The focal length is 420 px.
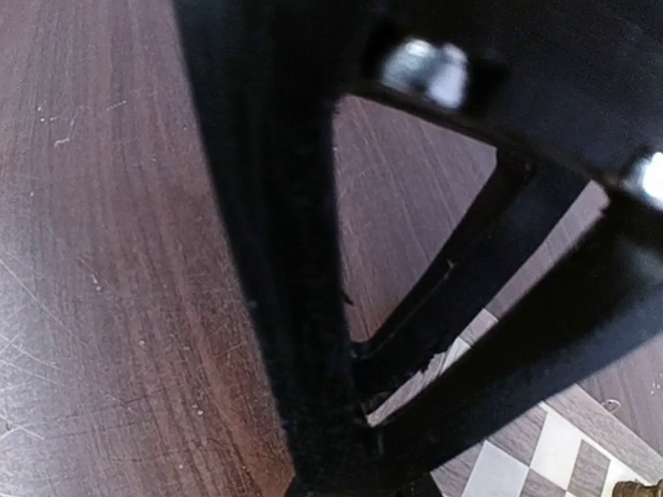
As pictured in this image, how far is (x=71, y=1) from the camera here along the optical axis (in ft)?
0.691

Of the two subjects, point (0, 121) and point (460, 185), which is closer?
point (0, 121)

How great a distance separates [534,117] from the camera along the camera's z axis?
1.11 inches

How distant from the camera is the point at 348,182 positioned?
22.1 centimetres

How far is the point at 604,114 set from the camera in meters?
0.027

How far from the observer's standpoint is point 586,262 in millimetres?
41

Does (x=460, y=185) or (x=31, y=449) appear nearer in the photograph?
(x=31, y=449)

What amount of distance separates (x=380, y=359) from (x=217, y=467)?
4.03 inches

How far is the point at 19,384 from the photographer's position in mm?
127

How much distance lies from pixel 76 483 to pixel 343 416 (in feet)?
0.448

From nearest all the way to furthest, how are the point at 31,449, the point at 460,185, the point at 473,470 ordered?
the point at 31,449 → the point at 473,470 → the point at 460,185

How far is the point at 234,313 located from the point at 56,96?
0.151 meters

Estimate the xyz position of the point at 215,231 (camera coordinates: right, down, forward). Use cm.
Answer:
(-5.2, -0.8, 18.4)

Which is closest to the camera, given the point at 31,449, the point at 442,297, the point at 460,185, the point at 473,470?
the point at 442,297

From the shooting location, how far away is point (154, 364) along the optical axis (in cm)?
15.1

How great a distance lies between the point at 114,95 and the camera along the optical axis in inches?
7.65

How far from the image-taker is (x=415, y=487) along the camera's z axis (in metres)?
0.070

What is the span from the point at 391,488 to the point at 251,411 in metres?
0.110

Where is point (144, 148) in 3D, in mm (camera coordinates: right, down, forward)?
(-91, -48, 188)

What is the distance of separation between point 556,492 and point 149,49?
322 mm

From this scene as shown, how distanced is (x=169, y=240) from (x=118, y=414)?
0.076 m

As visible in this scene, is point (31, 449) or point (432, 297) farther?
point (31, 449)

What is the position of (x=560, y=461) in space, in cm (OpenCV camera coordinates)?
(11.0, 10.3, 16.5)
